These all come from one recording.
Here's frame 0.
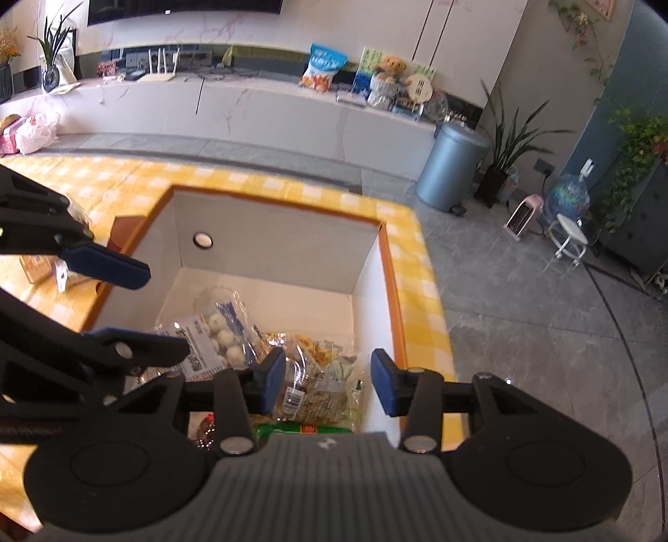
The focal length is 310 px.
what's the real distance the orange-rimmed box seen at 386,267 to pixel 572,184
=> 200.9 centimetres
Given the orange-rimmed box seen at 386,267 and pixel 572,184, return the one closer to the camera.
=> The orange-rimmed box seen at 386,267
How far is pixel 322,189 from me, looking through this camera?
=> 51.1 centimetres
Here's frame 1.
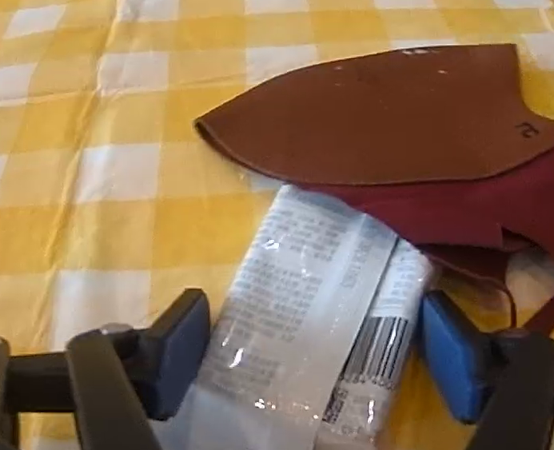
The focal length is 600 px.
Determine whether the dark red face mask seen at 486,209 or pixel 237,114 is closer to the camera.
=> The dark red face mask seen at 486,209
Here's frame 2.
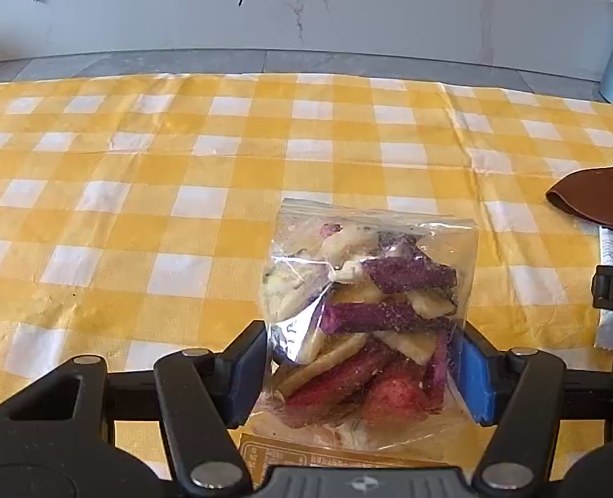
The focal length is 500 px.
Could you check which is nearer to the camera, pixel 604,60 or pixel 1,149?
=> Pixel 1,149
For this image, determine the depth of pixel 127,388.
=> 9.3 centimetres
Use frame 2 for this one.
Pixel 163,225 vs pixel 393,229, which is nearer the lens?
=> Pixel 393,229
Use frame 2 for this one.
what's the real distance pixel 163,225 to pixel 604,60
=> 159.0 centimetres
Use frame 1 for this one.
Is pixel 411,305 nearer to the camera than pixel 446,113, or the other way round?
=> Pixel 411,305
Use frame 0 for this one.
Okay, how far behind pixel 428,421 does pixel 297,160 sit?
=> 133.2 centimetres
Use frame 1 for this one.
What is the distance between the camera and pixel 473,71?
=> 21.5 centimetres
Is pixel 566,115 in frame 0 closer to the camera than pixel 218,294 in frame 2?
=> No
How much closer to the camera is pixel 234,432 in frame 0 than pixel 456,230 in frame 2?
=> 8.0 centimetres
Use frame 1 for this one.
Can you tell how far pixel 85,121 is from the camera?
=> 22.1 centimetres
